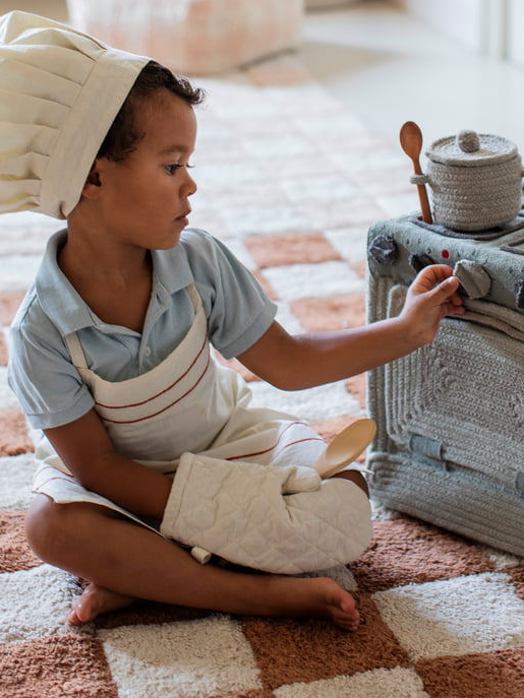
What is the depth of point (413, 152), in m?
2.028
